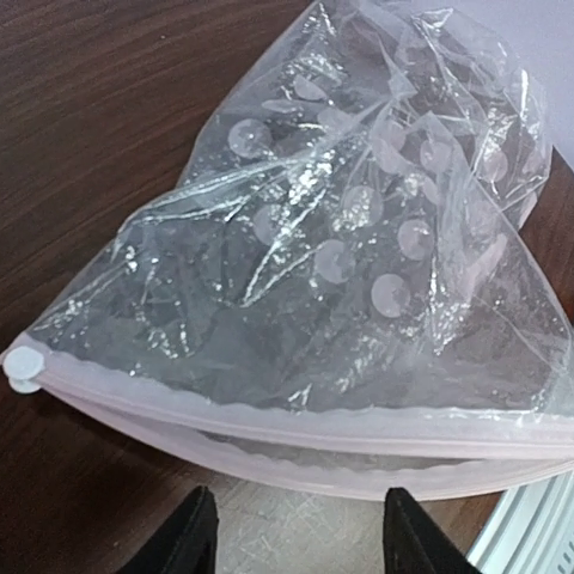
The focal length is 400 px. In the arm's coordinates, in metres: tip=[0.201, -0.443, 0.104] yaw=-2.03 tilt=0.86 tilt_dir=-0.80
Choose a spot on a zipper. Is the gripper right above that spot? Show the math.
Zipper: at (322, 433)
Spot straight below the gripper: (228, 478)
Gap right in the image ≈ 0.010 m
Gap up in the image ≈ 0.020 m
Image right, in the arm's axes = (cos(yaw), sin(yaw)) = (cos(-2.03), sin(-2.03)) = (-0.443, -0.896)
Image up, in the arm's axes = (-sin(yaw), cos(yaw)) = (0.896, -0.443)
Move = gap right · image right + gap up · image up = 0.010 · (-0.443, -0.896) + 0.020 · (0.896, -0.443) = (0.013, -0.018) m
Goal = tip + move = (0.201, -0.443) + (0.013, -0.018) = (0.214, -0.461) m
Length of the move = √(0.013² + (-0.018)²) = 0.022 m
Lined up (within 0.02 m)? 0.022 ≥ 0.02, so no
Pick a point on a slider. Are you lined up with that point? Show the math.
Slider: at (20, 364)
Spot straight below the gripper: (228, 478)
Gap right in the image ≈ -0.088 m
Gap up in the image ≈ 0.037 m
Image right, in the arm's axes = (cos(yaw), sin(yaw)) = (cos(-2.03), sin(-2.03)) = (-0.443, -0.896)
Image up, in the arm's axes = (-sin(yaw), cos(yaw)) = (0.896, -0.443)
Move = gap right · image right + gap up · image up = -0.088 · (-0.443, -0.896) + 0.037 · (0.896, -0.443) = (0.072, 0.062) m
Goal = tip + move = (0.201, -0.443) + (0.072, 0.062) = (0.273, -0.381) m
Length of the move = √(0.072² + 0.062²) = 0.095 m
Lined up (within 0.02 m)? 0.095 ≥ 0.02, so no
